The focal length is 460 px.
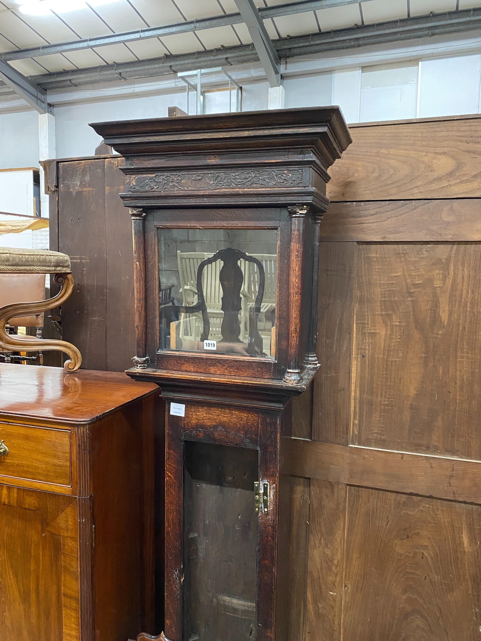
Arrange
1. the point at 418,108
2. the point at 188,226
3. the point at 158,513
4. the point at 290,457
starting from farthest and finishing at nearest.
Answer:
the point at 418,108
the point at 158,513
the point at 290,457
the point at 188,226

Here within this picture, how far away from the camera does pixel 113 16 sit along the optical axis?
11.4 feet

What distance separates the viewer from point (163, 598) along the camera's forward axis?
1531mm

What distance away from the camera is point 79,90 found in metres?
4.58

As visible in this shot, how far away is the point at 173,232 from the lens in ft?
3.47

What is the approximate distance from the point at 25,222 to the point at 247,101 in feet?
6.92

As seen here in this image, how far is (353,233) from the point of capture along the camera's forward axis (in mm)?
1275

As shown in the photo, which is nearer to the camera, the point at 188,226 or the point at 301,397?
the point at 188,226

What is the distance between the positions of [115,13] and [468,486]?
3.85m

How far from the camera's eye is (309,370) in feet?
3.65

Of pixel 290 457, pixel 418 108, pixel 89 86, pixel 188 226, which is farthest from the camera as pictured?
pixel 89 86

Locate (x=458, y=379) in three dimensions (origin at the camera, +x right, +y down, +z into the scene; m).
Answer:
(0.59, 0.16, 1.23)

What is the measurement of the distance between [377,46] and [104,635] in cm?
391

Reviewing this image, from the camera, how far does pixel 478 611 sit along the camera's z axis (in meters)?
1.25

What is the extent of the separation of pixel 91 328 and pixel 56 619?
0.84 meters

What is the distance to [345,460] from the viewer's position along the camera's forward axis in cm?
133

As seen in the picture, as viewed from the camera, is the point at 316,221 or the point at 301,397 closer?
the point at 316,221

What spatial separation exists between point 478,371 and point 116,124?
3.54 ft

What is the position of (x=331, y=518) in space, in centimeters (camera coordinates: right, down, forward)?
(27, 59, 136)

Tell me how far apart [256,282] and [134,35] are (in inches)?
137

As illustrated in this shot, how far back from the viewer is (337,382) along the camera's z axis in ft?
4.34

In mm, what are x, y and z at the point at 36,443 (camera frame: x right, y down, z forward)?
(-516, 311, 1160)

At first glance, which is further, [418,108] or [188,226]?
[418,108]
